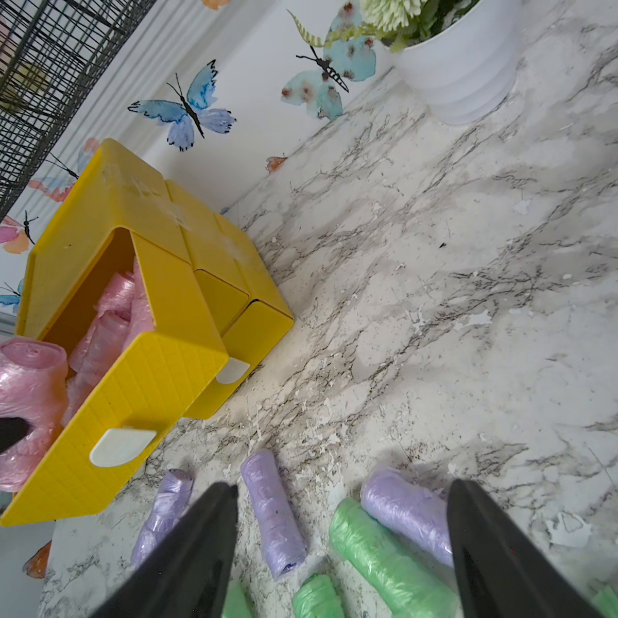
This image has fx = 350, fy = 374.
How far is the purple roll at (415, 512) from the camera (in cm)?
25.6
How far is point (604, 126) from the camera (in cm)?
30.8
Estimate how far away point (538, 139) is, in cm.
34.0
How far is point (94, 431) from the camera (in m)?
0.238
